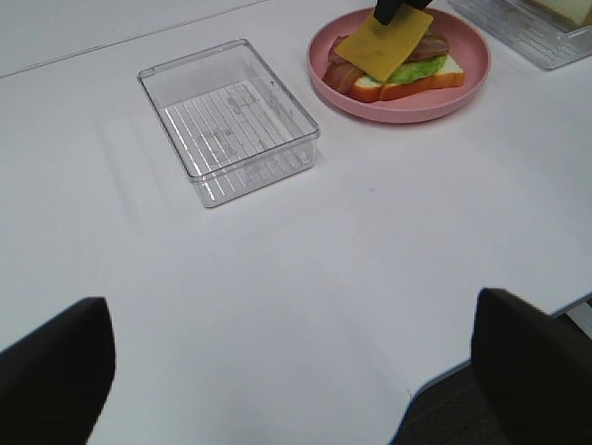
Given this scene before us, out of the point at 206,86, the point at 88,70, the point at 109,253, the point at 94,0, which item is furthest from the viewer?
the point at 94,0

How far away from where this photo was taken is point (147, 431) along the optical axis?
1.141ft

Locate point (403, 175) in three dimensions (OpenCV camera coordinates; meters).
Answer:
(0.107, -0.046, 0.484)

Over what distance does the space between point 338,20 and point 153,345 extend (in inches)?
17.74

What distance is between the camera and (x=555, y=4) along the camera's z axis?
2.071ft

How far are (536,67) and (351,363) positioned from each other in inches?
16.99

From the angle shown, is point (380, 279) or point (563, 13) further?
point (563, 13)

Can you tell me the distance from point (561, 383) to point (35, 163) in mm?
547

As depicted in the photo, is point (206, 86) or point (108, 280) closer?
point (108, 280)

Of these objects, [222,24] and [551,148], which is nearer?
[551,148]

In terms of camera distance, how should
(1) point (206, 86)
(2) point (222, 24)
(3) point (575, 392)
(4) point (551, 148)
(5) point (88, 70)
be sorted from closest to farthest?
(3) point (575, 392) < (4) point (551, 148) < (1) point (206, 86) < (5) point (88, 70) < (2) point (222, 24)

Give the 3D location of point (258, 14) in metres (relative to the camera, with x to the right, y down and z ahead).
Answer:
(-0.053, -0.297, 0.686)

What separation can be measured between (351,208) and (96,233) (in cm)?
24.0

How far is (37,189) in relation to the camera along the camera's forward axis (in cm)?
49.5

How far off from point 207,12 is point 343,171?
0.370 meters

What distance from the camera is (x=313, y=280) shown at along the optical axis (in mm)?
416

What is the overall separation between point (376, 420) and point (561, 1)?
577 mm

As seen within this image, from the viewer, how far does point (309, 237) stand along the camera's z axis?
44.4cm

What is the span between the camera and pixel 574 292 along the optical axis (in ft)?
1.307

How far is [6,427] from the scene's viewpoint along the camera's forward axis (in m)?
0.079

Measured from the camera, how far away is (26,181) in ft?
1.648

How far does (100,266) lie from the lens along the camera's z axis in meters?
0.435

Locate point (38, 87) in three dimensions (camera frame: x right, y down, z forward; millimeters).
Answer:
(-321, -168, 602)
